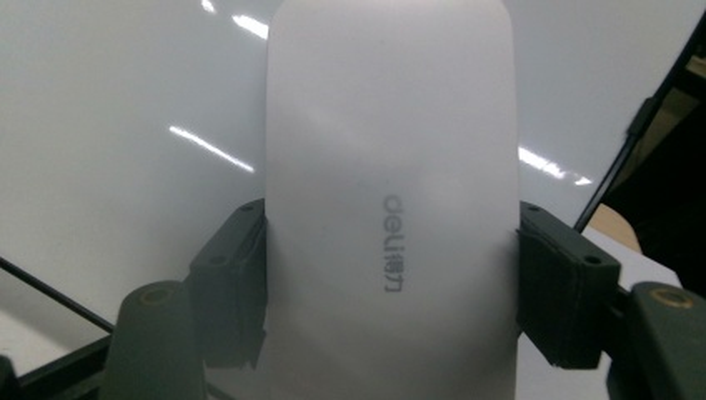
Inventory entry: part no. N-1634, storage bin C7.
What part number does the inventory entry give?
N-1634

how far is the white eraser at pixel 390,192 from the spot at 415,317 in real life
About 2.9 cm apart.

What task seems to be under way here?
The gripper seems to be grasping or holding a pale branded object in front of a shiny white surface, perhaps to wipe it or move it.

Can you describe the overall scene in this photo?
A pale, rounded rectangular object with grey lettering sits between two dark gripper fingers. Behind it is a glossy white surface with bright streaks of reflected light, and the right edge of the view is dark.

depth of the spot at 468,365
Looks like 8.4 cm.

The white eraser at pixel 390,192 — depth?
Somewhere near 8.2 cm.

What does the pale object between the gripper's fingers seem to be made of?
It seems to be made of smooth plastic.

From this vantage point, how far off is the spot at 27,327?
Looks like 13.4 cm.

